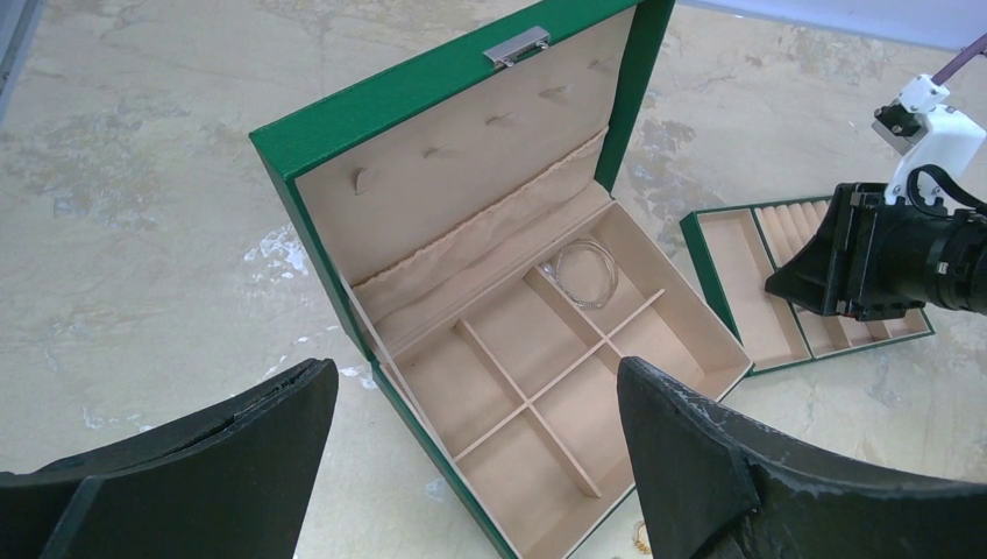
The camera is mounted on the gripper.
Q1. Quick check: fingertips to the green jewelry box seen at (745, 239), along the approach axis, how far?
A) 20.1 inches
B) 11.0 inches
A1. B

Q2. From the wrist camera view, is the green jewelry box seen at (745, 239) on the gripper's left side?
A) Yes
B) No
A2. B

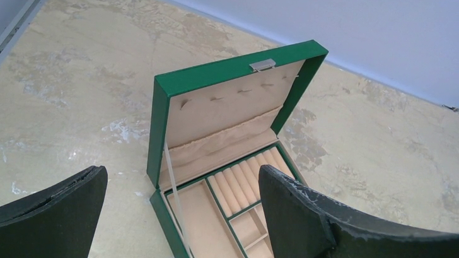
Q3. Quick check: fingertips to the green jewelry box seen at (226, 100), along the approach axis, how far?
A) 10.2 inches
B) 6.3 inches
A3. B

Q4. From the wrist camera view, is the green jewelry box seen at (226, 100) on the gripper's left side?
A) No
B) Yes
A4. A

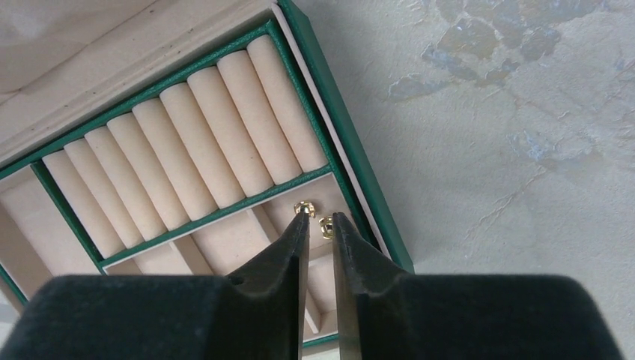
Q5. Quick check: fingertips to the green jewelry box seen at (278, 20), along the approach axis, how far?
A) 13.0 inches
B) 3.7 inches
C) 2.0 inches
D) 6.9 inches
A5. C

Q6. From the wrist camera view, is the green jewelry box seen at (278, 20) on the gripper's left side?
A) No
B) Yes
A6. B

